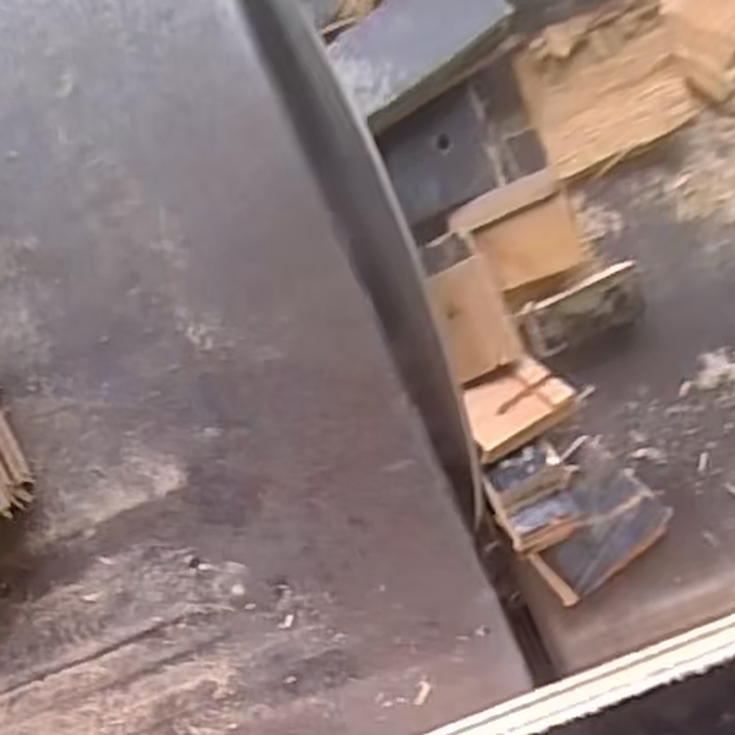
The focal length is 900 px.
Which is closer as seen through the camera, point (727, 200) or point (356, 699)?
point (356, 699)

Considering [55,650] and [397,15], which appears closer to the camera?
[55,650]

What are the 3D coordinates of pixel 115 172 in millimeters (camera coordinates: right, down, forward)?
(-118, -88, 425)

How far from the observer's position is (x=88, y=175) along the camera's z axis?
1.393 feet

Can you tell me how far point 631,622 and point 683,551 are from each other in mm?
38

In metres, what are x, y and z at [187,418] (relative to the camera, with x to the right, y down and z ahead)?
(-0.084, 0.024, 0.411)

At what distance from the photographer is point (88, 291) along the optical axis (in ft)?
1.370

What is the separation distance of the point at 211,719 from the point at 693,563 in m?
0.226

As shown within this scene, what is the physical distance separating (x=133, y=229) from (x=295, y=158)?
8.0 centimetres

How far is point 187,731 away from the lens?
0.389 meters

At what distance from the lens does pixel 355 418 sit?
16.30 inches

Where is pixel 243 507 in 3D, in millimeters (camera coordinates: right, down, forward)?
(-57, 64, 405)

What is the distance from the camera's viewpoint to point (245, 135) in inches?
16.96

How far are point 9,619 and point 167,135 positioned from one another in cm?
23.6

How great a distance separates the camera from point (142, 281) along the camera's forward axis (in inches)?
16.50

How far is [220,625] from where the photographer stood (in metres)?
0.397

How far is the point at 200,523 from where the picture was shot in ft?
1.323

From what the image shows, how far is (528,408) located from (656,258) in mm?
99

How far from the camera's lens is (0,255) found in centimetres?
41.8

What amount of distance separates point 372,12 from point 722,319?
8.03 inches

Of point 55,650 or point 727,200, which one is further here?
point 727,200
